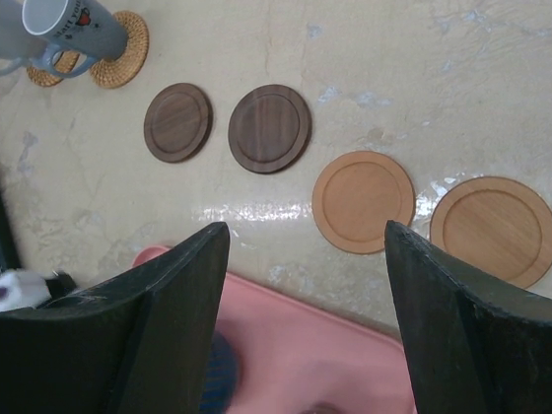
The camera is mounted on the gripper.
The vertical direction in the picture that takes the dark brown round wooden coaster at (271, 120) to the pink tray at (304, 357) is down.
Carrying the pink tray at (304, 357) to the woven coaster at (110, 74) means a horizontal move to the left in the frame.
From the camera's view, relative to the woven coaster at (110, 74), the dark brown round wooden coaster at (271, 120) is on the right.
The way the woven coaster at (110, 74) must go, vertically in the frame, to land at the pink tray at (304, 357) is down.
